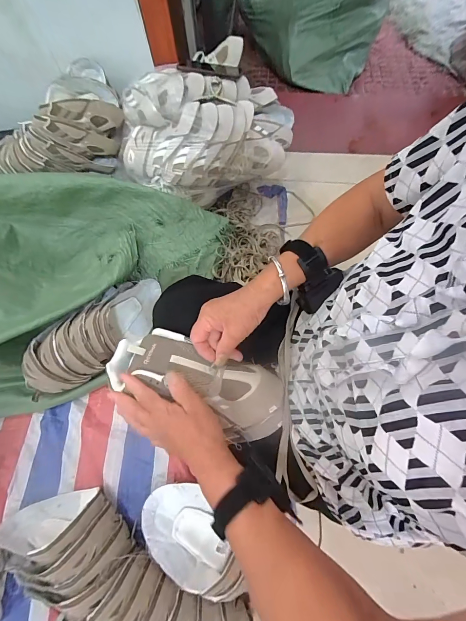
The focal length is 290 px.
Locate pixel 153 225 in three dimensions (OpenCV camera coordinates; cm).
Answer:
(-23.3, -24.9, 86.7)

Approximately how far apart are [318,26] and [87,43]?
36.11 inches

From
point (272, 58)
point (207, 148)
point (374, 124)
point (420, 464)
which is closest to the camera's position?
point (420, 464)

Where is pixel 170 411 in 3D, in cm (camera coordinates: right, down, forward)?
(-7.2, 11.6, 33.7)

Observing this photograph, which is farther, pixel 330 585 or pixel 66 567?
pixel 66 567

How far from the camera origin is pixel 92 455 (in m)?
0.740

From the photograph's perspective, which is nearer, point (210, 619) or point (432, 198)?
point (432, 198)

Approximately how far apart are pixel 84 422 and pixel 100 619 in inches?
15.01

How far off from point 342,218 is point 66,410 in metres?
0.810

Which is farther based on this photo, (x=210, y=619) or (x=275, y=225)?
(x=275, y=225)

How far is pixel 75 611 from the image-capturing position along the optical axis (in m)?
0.523

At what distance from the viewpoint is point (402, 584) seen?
2.134 feet

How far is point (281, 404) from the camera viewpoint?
37.7 centimetres

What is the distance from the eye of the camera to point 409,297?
0.229 meters

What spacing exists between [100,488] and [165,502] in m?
0.173

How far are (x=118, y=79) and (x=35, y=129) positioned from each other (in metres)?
0.440

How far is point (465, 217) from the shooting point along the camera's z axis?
203mm

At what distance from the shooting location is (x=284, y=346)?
0.438 metres

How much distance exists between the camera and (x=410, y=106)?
124.3 centimetres

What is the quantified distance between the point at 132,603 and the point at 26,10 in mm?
1447

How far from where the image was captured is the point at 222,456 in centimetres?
31.1

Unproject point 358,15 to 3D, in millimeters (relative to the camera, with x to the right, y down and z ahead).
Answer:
(516, -1217, 1215)

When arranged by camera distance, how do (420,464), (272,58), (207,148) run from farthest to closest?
(272,58)
(207,148)
(420,464)
